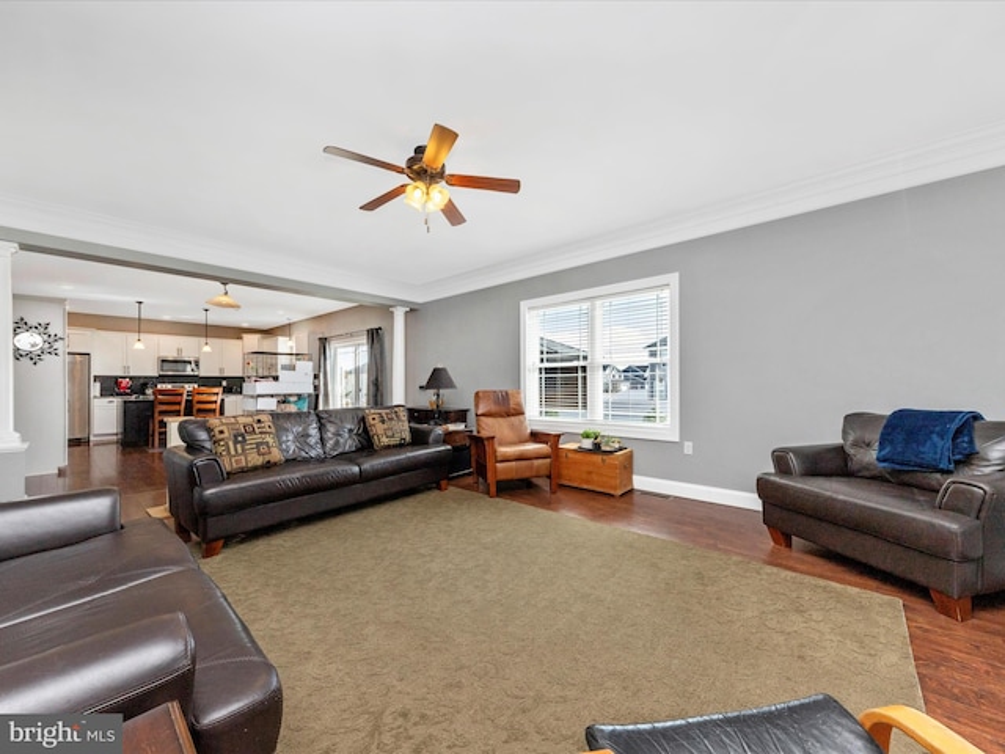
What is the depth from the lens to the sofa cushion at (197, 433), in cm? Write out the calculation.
Edges: (178, 435), (210, 435)
Real size parallel to the image plane ≈ 24.6 cm
Size in pixels = 210 - 178 = 32 px
Focal length ≈ 430 px
Distance = focal length * real size / size in pixels = 430 * 24.6 / 32 = 330.6 cm
